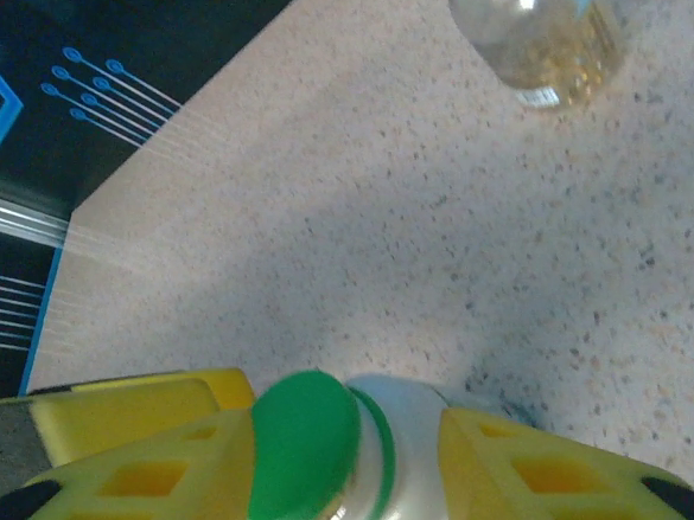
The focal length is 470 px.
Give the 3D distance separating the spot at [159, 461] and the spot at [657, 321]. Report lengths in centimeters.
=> 17.0 cm.
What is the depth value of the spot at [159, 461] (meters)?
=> 0.071 m.
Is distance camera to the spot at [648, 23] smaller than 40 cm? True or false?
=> True.
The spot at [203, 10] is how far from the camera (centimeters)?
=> 45.3 cm.
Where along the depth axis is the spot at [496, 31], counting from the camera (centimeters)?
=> 17.8 cm.
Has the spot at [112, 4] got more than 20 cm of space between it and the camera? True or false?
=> True.
